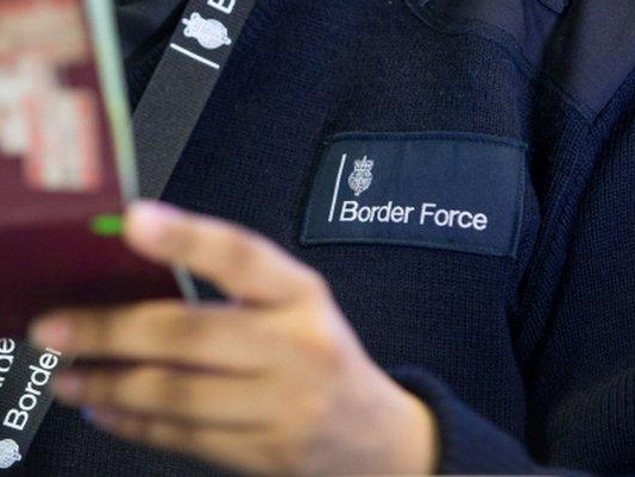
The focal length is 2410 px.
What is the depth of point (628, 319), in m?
1.086
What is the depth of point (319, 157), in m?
1.139
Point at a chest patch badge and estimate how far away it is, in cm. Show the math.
Location: (419, 192)
Endpoints: (309, 192), (523, 192)
Apparent span = 523 - 309 = 214 px
Physical span ≈ 10.0 cm
Depth = focal length · physical span / apparent span = 2410 · 10.0 / 214 = 112.6 cm
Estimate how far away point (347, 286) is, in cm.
111.9
